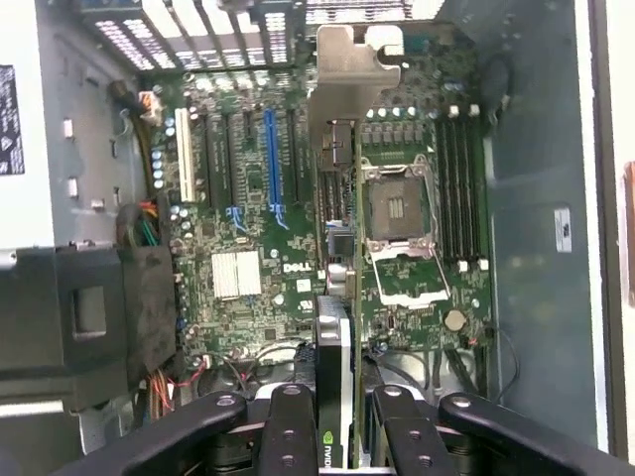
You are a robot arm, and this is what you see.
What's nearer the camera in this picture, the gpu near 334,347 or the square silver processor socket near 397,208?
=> The gpu.
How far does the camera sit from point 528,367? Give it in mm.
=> 331 millimetres.
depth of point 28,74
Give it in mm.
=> 227 millimetres.
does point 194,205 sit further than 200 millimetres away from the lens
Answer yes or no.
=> Yes.
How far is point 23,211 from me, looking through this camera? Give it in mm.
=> 227 millimetres.
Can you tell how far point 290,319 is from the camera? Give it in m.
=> 0.38 metres.
